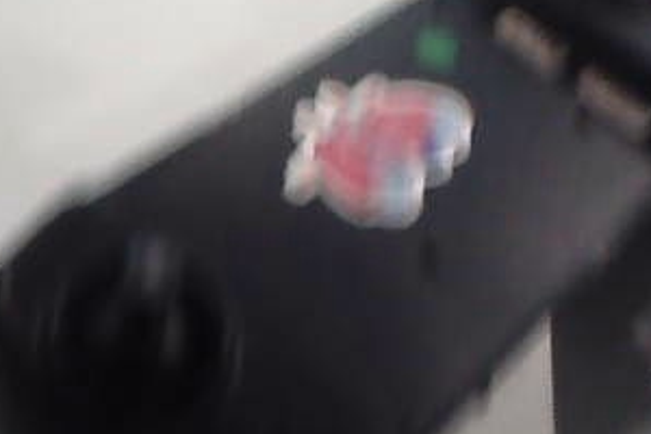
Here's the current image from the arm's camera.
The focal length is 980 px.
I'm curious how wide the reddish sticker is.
~1.6 inches
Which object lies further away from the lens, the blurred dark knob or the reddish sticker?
the reddish sticker
